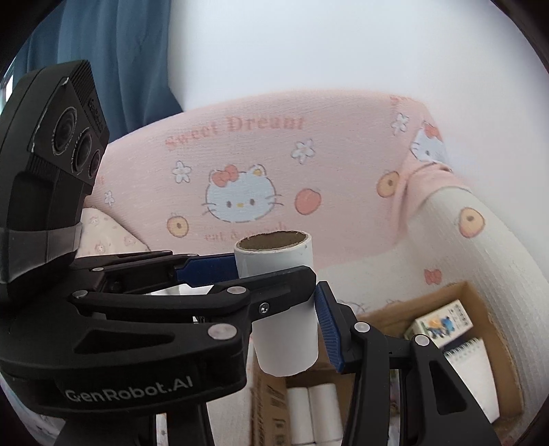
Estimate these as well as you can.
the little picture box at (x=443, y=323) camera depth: 0.18 m
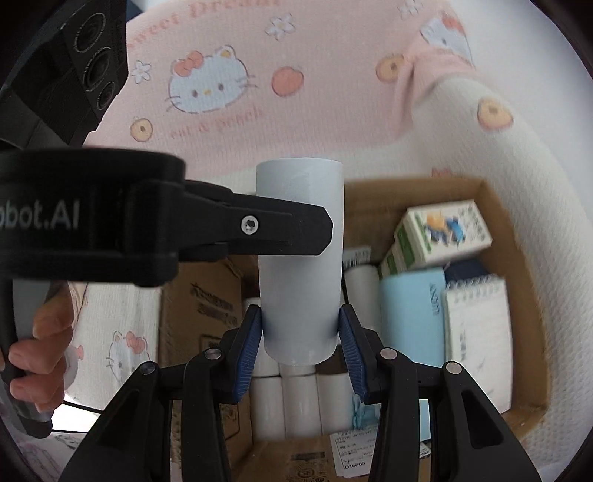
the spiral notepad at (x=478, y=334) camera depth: 0.19 m
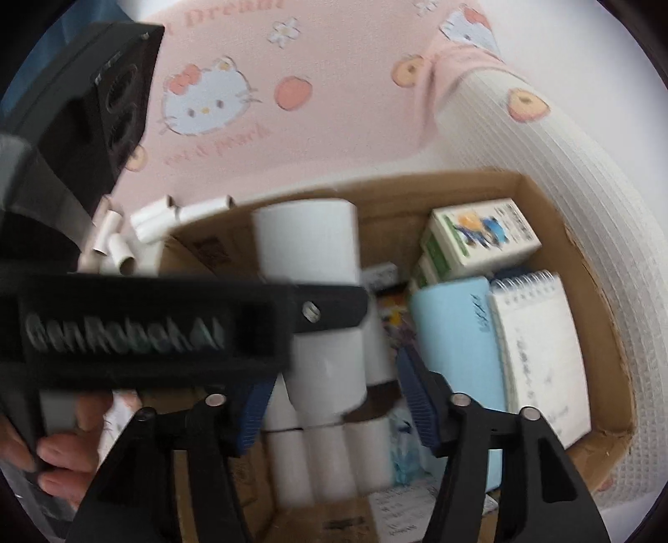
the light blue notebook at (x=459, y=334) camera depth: 0.15 m
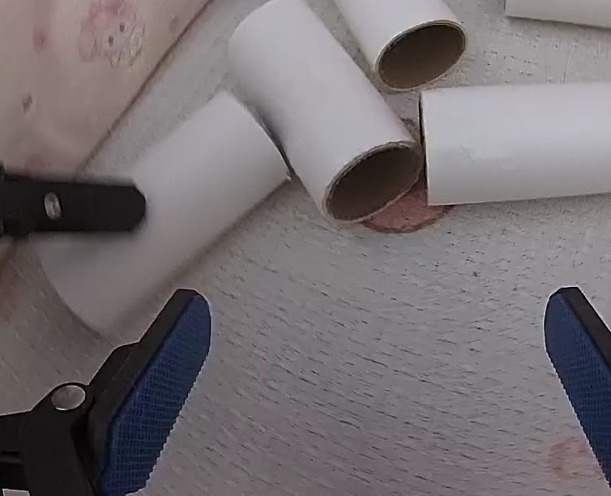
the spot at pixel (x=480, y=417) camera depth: 0.16 m
